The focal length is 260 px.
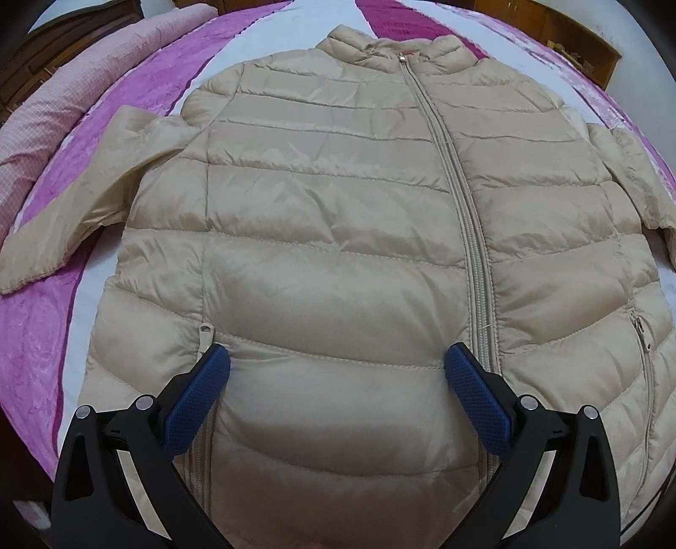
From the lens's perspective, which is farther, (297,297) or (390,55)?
(390,55)

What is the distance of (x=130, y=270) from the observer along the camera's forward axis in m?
0.116

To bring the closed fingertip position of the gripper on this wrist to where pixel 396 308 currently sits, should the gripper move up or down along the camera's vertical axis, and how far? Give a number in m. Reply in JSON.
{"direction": "up", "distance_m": 0.023}

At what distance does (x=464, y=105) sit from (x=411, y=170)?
11.0 cm

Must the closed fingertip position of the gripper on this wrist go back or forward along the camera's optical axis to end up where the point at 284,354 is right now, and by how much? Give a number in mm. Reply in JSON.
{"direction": "back", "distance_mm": 38}

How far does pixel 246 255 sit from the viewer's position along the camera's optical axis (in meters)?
0.112

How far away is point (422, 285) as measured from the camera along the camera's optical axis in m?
0.101

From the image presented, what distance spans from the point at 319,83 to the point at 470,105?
13.3 cm

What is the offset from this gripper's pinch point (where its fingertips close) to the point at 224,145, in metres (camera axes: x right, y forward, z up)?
(-0.074, 0.015, 0.122)

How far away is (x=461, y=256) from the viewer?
10.6 cm

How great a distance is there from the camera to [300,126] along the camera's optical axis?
15.6cm

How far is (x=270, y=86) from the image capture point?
0.597 ft

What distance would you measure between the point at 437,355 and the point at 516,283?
5.1 cm

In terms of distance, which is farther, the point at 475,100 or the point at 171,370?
the point at 475,100

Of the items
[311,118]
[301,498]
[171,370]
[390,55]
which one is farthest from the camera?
[390,55]

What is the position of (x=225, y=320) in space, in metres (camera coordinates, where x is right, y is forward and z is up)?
(-0.046, 0.101, -0.018)

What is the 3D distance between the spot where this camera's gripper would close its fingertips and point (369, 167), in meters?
0.096

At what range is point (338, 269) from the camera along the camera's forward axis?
0.348 feet

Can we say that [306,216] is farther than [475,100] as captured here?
No

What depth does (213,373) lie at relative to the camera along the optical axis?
83 millimetres

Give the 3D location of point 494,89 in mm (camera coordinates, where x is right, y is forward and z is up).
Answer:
(157, 173, 186)

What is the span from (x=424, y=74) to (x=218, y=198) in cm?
22.7

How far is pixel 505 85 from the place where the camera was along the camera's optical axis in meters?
0.173

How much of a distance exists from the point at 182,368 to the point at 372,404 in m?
0.079

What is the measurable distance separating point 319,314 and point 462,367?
0.184 feet

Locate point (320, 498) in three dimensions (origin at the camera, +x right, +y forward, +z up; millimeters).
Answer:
(-6, 69, -80)

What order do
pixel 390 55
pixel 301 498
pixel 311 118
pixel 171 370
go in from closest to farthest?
pixel 301 498 → pixel 171 370 → pixel 311 118 → pixel 390 55
